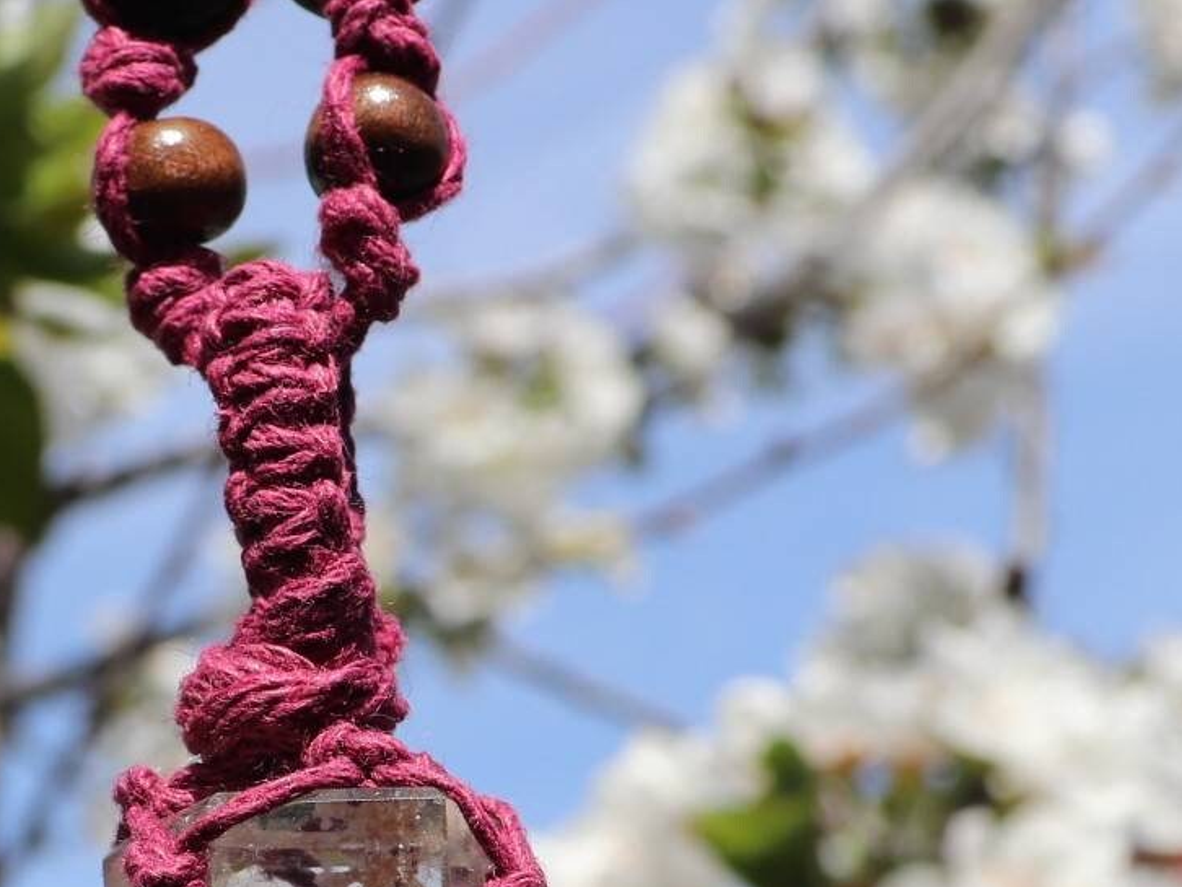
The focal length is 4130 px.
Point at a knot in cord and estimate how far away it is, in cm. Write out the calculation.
Location: (285, 534)
Edges: (280, 262), (293, 759)
Size in pixels = √((293 - 280)² + (759 - 262)²) = 497 px
Physical size ≈ 2.4 cm
Depth = focal length × physical size / size in pixels = 4130 × 2.4 / 497 = 19.9 cm
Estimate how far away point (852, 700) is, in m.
0.427
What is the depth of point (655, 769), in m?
0.417
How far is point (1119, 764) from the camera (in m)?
0.424
